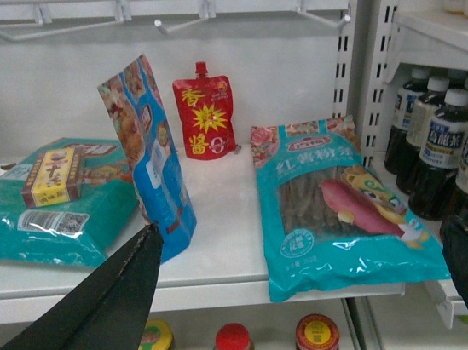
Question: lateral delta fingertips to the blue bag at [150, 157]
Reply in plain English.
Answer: Just about 13.1 cm to the left.

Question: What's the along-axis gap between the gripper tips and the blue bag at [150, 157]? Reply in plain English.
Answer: About 23.8 cm.

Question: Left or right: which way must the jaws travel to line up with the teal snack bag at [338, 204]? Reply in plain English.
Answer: right

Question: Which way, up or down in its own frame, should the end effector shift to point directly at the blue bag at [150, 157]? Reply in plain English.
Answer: For pointing at the blue bag at [150, 157], the required vertical shift in the end effector's frame is down.

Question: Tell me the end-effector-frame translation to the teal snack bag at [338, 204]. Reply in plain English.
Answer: You'd move 8.1 cm to the right, 19.7 cm down and 26.9 cm forward.

